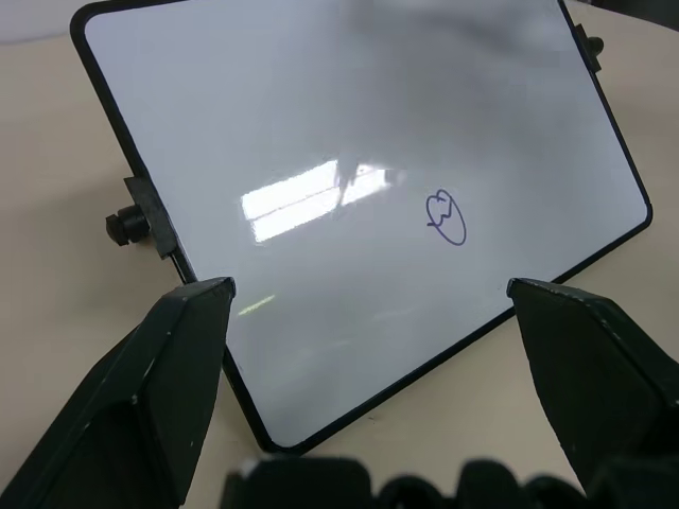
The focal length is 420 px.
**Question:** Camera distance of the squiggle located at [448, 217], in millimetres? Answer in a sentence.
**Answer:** The range from the camera to the squiggle located at [448, 217] is 211 millimetres.

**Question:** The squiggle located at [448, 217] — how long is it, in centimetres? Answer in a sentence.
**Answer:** The longest side of the squiggle located at [448, 217] is approximately 2.9 centimetres.

